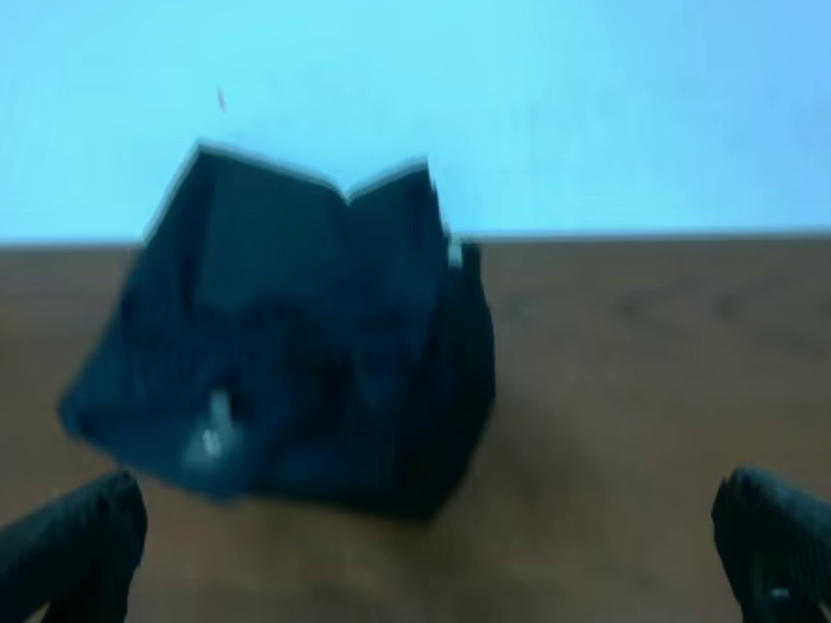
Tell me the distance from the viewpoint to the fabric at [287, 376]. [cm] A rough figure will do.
42

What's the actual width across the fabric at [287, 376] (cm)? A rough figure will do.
30

